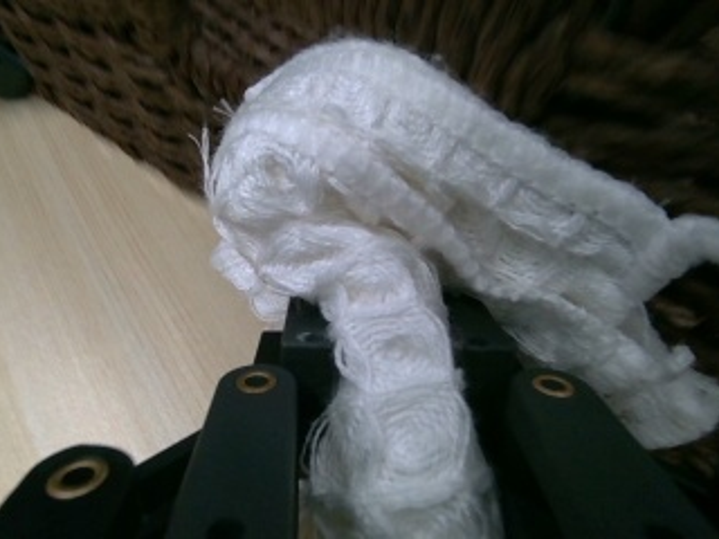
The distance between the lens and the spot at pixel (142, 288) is 159mm.
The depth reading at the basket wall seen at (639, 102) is 56mm.
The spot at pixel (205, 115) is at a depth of 127mm.
